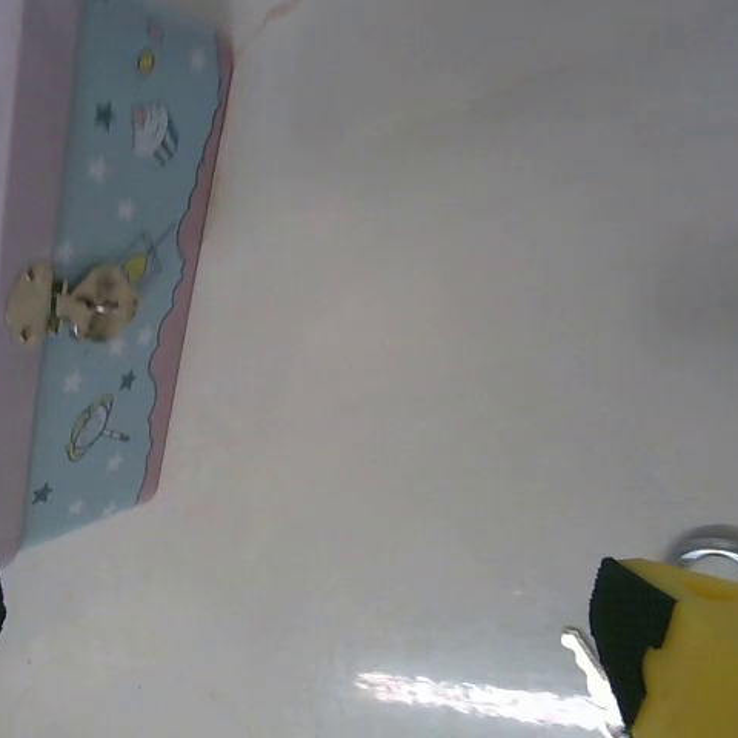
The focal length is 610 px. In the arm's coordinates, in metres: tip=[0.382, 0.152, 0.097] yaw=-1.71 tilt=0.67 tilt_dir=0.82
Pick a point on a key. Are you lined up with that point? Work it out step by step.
Key: at (581, 654)
Spot straight below the gripper: (460, 469)
Gap right in the image ≈ 0.032 m
Gap up in the image ≈ -0.043 m
Image right, in the arm's axes = (cos(yaw), sin(yaw)) = (cos(-1.71), sin(-1.71)) = (-0.139, -0.990)
Image up, in the arm's axes = (-sin(yaw), cos(yaw)) = (0.990, -0.139)
Move = gap right × image right + gap up × image up = 0.032 × (-0.139, -0.990) + (-0.043) × (0.990, -0.139) = (-0.047, -0.026) m
Goal = tip + move = (0.382, 0.152) + (-0.047, -0.026) = (0.335, 0.126) m
Distance to move = √((-0.047)² + (-0.026)²) = 0.054 m
Lined up (within 0.02 m)? 0.054 ≥ 0.02, so no
